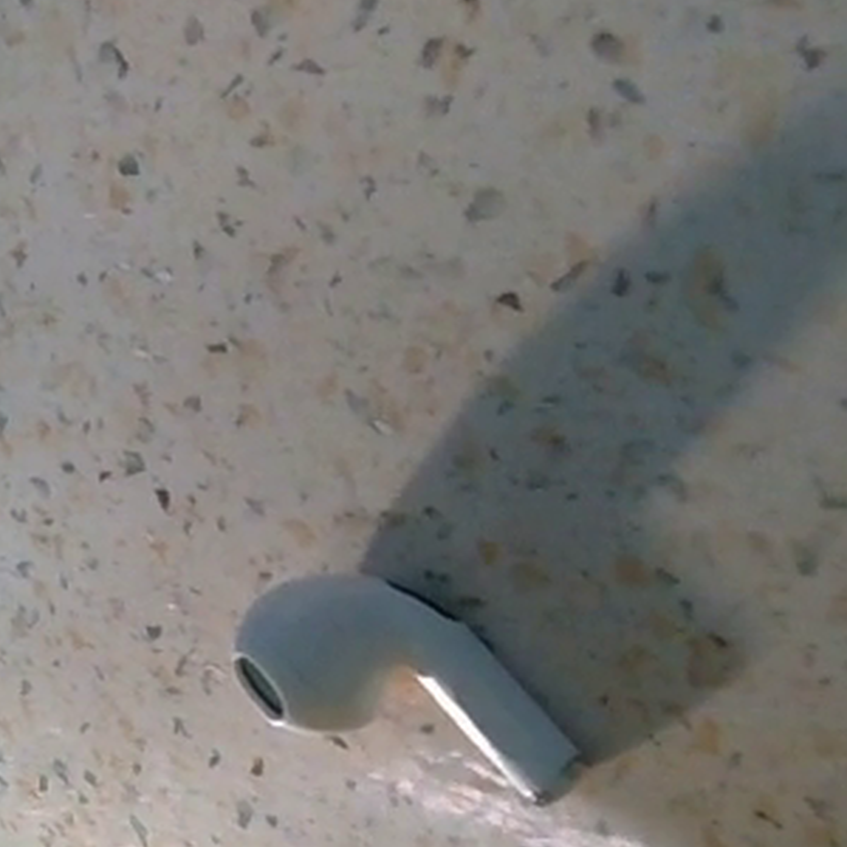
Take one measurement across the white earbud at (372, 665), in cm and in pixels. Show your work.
Actual size ≈ 2.9 cm
Edges: (240, 626), (549, 718)
Size in pixels = √((549 − 240)² + (718 − 626)²) = 322 px
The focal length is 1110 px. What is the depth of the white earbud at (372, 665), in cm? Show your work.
Distance = focal length × actual size ÷ size in pixels = 1110 × 2.9 ÷ 322 = 10.0 cm
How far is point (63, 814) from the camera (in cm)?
15.0
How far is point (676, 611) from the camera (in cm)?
9.0
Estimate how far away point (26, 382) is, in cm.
13.4
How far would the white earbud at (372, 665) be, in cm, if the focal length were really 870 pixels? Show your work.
Distance = focal length × actual size ÷ size in pixels = 870 × 2.9 ÷ 322 = 7.8 cm
